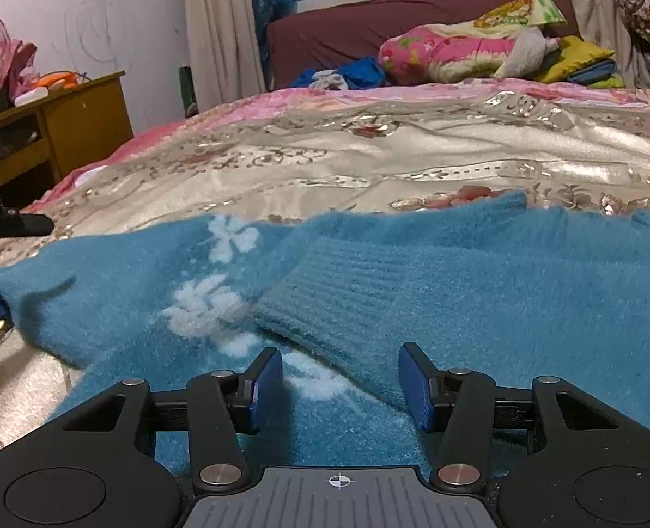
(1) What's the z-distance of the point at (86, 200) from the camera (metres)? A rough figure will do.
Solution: about 0.54 m
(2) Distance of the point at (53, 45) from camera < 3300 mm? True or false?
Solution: true
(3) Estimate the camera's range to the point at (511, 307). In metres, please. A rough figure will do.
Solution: about 0.18 m
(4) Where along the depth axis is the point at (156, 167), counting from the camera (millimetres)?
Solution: about 616 mm
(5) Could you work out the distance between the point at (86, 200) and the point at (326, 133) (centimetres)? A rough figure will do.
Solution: about 38 cm
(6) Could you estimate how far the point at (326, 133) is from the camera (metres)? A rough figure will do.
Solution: about 0.55 m
